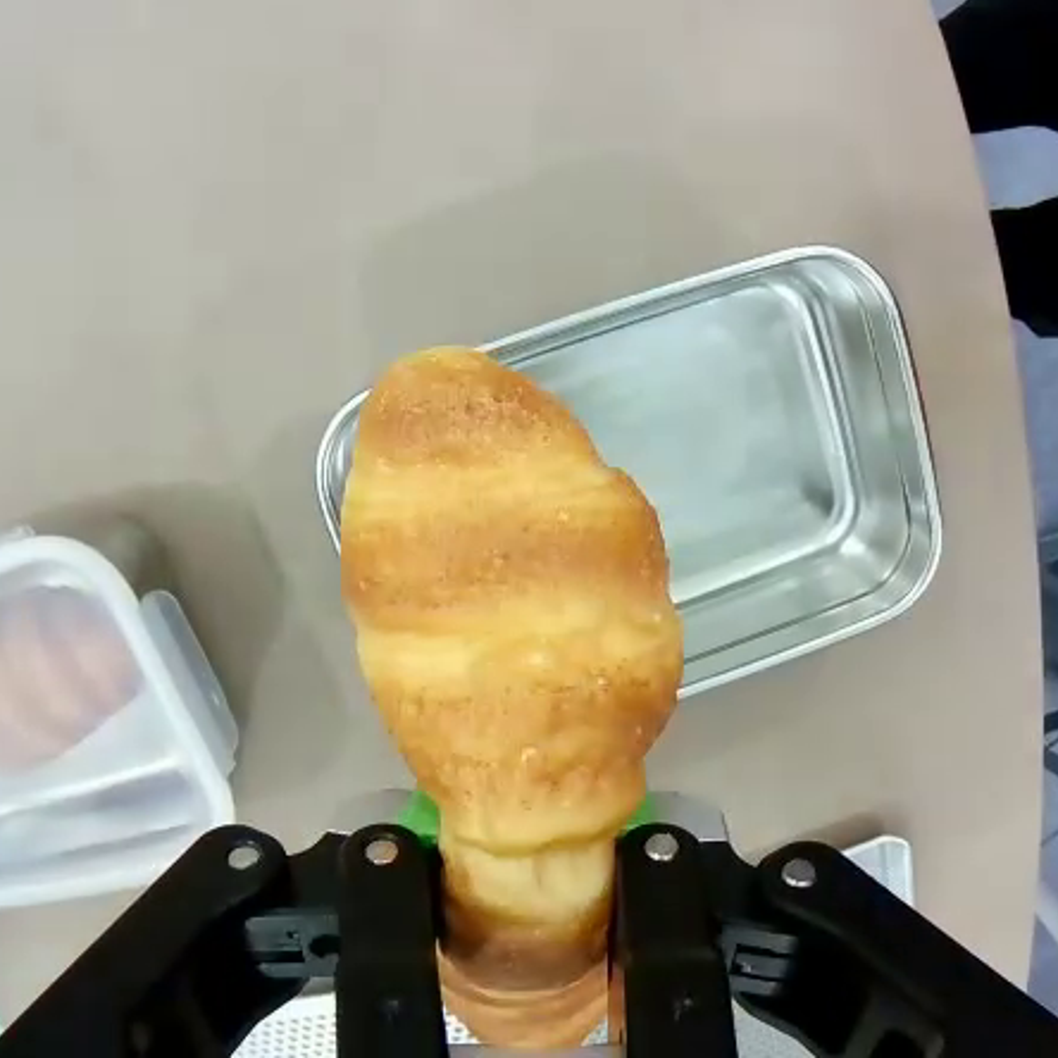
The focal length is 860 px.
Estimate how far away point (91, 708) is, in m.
0.298
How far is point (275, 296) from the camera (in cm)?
28.5
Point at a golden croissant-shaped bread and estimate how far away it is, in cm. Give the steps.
Location: (501, 556)
Edge pixels: (386, 722), (679, 657)
Span in the image = sqrt((679 - 386)^2 + (722 - 657)^2) = 300 px
Real span ≈ 4.0 cm
Depth = focal length * real span / span in the image = 860 * 4.0 / 300 = 11.5 cm
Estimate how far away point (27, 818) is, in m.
0.310
